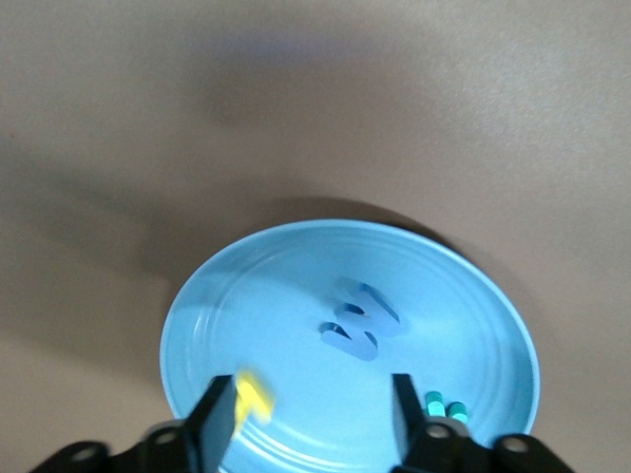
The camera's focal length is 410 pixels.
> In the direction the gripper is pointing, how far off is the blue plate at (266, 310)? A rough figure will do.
6 centimeters.
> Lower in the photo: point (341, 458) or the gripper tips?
Point (341, 458).
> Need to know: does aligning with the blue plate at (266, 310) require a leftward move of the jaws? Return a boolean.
True
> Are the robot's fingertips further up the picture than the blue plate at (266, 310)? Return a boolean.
False.
